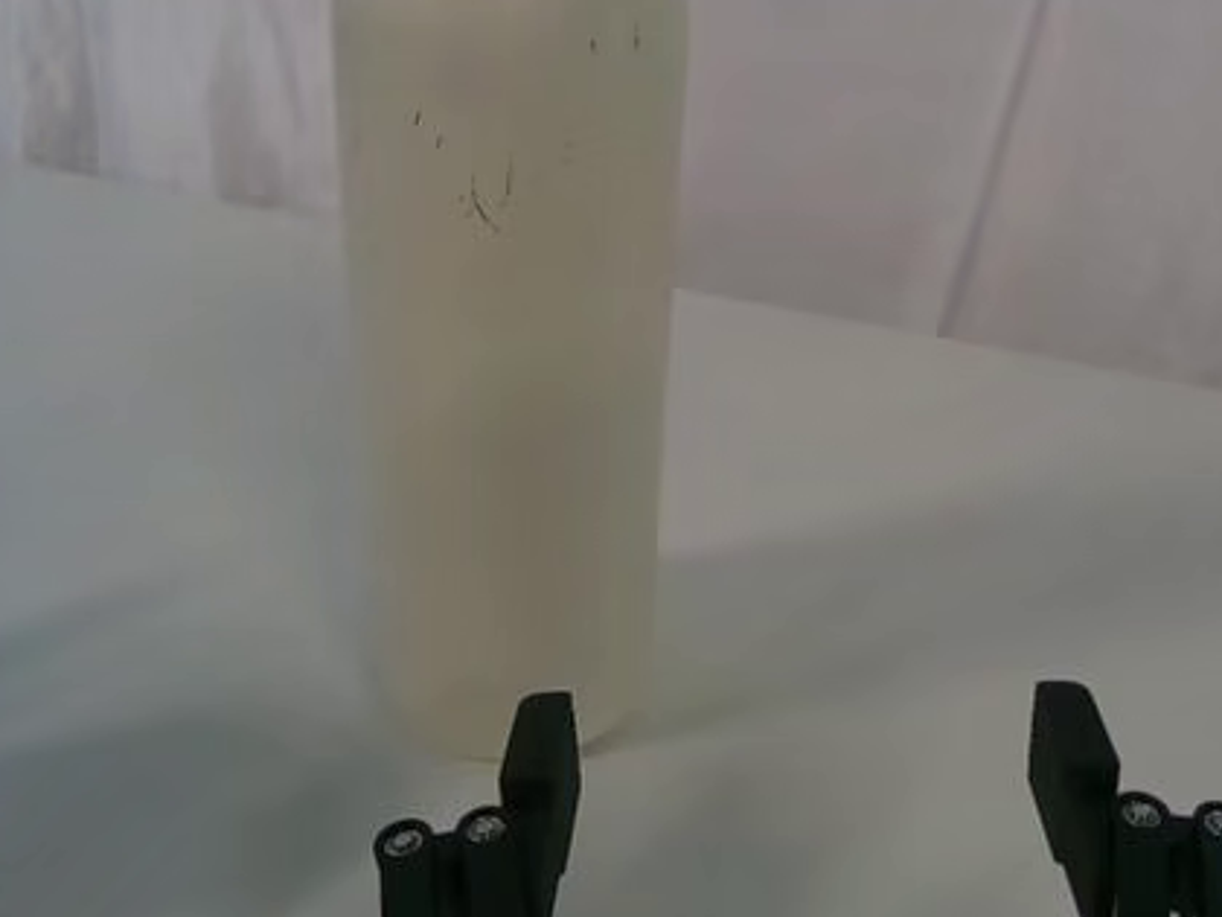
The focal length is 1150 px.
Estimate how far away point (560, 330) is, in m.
0.21
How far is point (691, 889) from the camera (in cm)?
23.0
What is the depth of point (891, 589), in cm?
33.4
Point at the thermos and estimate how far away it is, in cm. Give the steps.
Location: (513, 219)
Opposite edges: (341, 197), (676, 197)
Apparent size = 676 − 341 = 335 px
Physical size ≈ 6.3 cm
Distance from the camera = focal length × physical size ÷ apparent size = 1150 × 6.3 ÷ 335 = 21.6 cm
